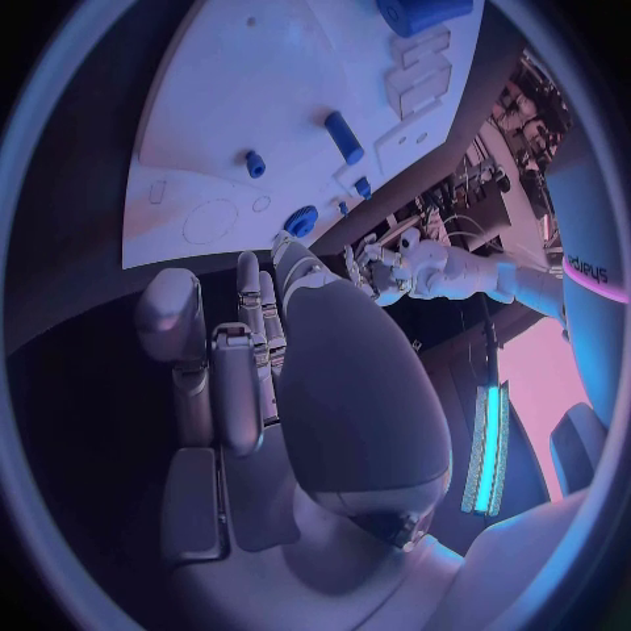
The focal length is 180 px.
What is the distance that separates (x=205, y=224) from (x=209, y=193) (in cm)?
3.8

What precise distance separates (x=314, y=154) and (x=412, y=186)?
44.1cm

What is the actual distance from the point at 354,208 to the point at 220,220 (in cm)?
31.4

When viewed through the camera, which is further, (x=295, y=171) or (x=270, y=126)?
(x=295, y=171)

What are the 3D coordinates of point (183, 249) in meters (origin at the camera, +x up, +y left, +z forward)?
(0.061, 0.147, 0.170)

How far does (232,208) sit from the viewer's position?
0.17 m

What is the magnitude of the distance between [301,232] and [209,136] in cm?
20.5

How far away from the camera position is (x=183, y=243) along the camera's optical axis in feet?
0.54

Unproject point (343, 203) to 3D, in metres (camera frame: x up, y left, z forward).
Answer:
(0.153, -0.058, 0.278)

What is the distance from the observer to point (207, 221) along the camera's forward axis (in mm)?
160

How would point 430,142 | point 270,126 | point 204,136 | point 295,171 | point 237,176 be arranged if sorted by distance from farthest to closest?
point 430,142
point 295,171
point 237,176
point 270,126
point 204,136

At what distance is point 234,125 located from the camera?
0.292ft

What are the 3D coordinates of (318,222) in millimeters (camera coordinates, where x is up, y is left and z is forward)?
(150, -18, 344)

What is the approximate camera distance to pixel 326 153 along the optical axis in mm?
166

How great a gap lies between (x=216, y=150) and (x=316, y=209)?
7.51 inches

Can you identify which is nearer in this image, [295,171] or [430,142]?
[295,171]

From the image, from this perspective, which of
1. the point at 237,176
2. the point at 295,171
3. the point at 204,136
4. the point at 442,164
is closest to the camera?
the point at 204,136

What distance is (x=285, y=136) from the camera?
0.12 metres

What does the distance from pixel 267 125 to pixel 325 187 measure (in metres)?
0.14

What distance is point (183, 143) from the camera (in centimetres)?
7.8

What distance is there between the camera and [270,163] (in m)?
0.14

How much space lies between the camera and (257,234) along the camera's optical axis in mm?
248

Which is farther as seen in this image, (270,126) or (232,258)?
(232,258)
